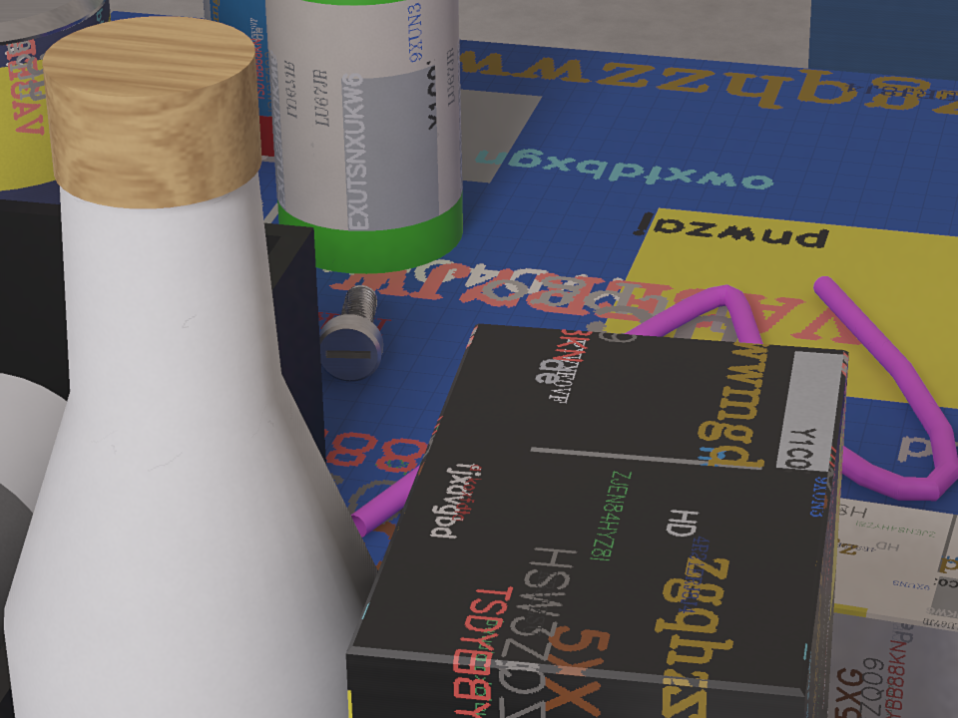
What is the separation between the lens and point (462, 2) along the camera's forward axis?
3.363m

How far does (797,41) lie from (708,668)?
292.7 centimetres

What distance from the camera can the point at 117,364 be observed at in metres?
0.378

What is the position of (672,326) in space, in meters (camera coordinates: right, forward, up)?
(0.057, 0.778, 0.010)

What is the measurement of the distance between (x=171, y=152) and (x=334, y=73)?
0.430m

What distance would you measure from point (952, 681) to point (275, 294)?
0.625ft

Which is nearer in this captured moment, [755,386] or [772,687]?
[772,687]

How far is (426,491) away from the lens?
0.397 metres

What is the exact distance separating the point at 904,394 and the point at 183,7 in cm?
271.0

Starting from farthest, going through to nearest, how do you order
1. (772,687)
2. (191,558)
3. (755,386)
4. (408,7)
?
(408,7)
(755,386)
(191,558)
(772,687)

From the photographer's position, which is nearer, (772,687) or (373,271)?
(772,687)

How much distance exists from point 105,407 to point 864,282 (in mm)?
461

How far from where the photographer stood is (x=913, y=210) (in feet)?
2.797

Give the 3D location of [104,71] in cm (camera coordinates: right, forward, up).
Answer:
(-5.2, 36.5, 4.0)

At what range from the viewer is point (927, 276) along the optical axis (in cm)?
81.1

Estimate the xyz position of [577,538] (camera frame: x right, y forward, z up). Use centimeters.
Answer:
(1.4, 38.5, -2.7)

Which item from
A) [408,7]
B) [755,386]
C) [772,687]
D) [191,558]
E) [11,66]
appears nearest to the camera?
[772,687]

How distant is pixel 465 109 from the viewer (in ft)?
3.056

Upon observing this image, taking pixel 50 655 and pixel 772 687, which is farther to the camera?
pixel 50 655

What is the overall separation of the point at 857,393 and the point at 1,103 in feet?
0.835

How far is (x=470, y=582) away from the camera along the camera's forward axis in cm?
37.5

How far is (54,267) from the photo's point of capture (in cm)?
69.4

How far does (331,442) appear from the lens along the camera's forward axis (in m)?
0.729
